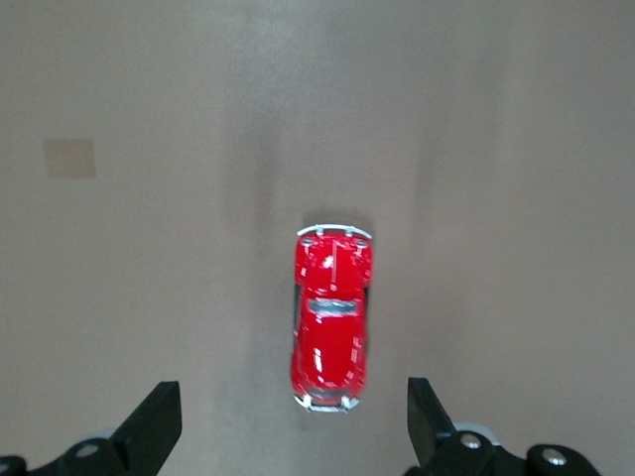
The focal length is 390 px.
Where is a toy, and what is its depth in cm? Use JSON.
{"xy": [331, 317], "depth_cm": 21.2}
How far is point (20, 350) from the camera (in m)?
0.243
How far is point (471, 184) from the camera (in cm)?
23.2
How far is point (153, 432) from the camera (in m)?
0.126
